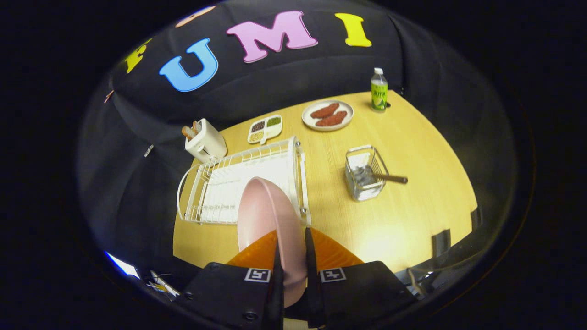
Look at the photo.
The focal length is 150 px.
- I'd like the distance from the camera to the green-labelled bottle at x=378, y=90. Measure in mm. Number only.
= 399
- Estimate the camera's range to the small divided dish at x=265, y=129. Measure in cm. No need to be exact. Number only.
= 60
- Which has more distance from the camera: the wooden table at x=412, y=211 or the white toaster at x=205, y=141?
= white toaster
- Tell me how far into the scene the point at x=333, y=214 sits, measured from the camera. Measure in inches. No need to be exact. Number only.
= 13
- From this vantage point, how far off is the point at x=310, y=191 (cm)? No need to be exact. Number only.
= 38
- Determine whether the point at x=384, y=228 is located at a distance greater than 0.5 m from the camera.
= no
